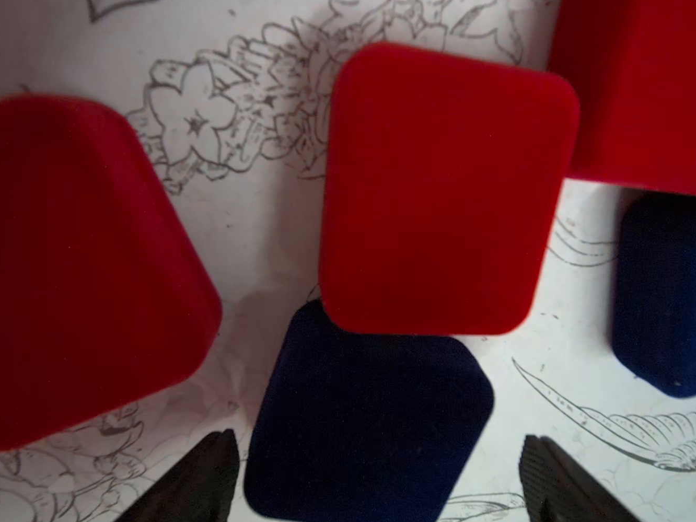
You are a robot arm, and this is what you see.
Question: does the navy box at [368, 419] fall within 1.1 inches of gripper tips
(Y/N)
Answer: Y

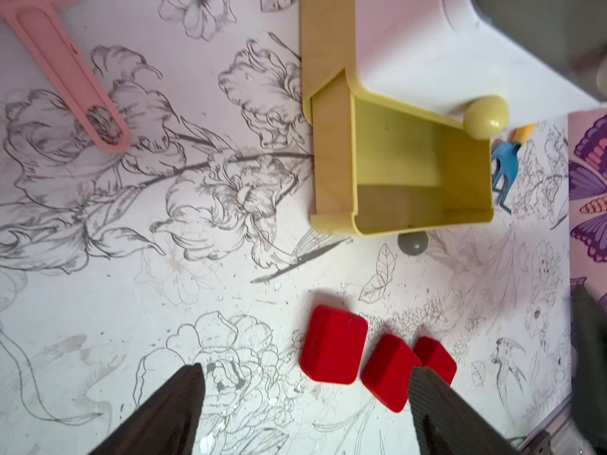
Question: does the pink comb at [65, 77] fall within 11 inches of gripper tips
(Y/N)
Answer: Y

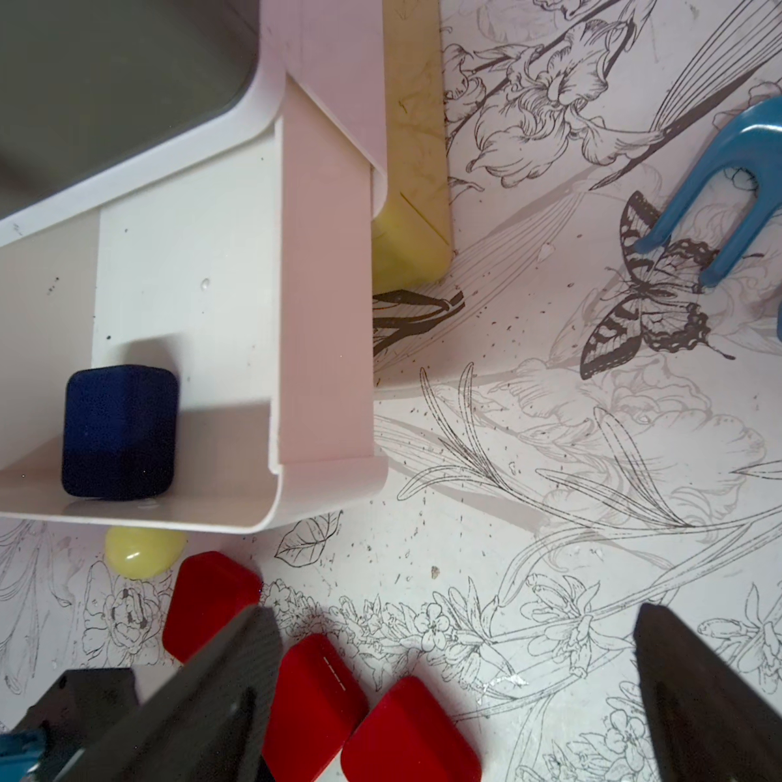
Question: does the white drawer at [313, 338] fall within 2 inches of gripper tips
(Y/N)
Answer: N

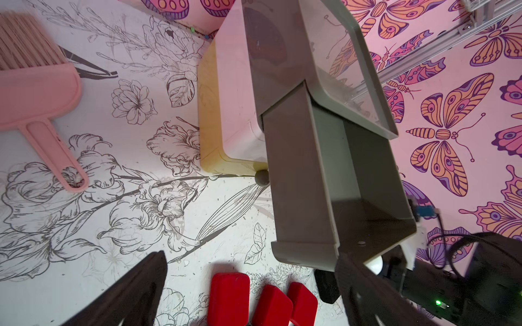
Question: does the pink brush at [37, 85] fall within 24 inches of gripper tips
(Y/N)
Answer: Y

